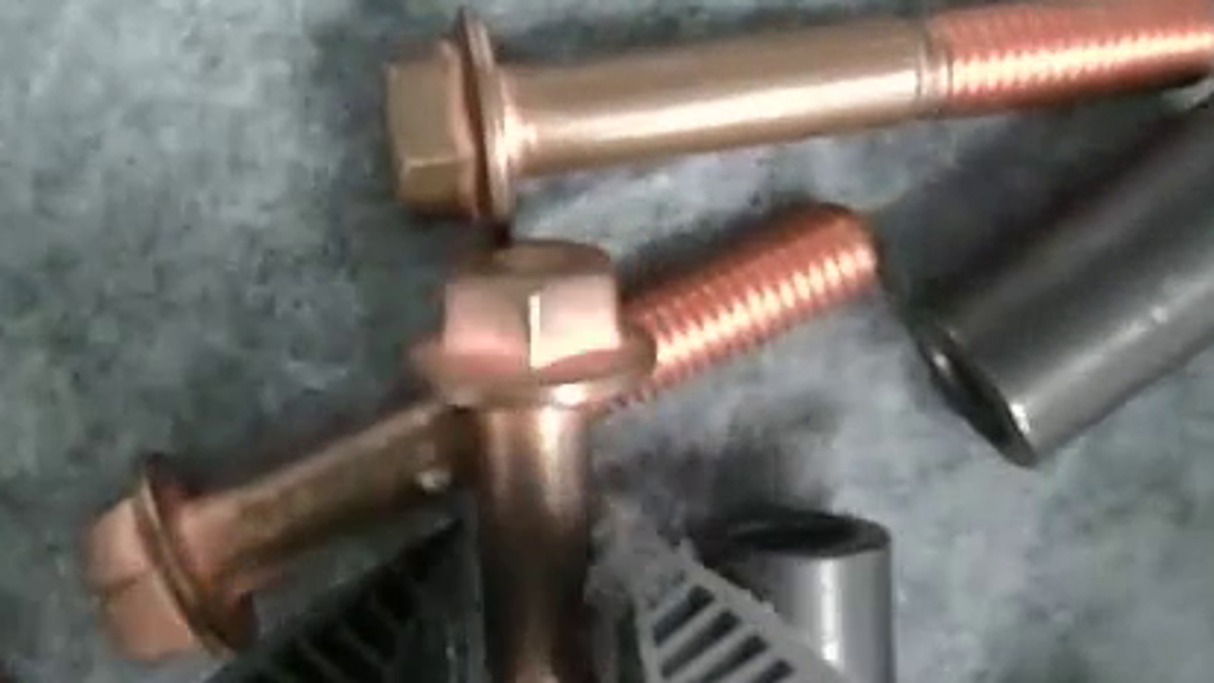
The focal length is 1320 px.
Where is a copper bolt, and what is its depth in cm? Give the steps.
Pixel: (479, 127)
Endpoints: (388, 120), (1176, 83)
Apparent span = √((1176 − 388)² + (120 − 83)²) = 789 px
Real span ≈ 7.2 cm
Depth = focal length × real span ÷ apparent span = 1320 × 7.2 ÷ 789 = 12.0 cm
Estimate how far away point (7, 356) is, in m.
0.12
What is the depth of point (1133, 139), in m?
0.12
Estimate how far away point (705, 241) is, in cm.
12.4
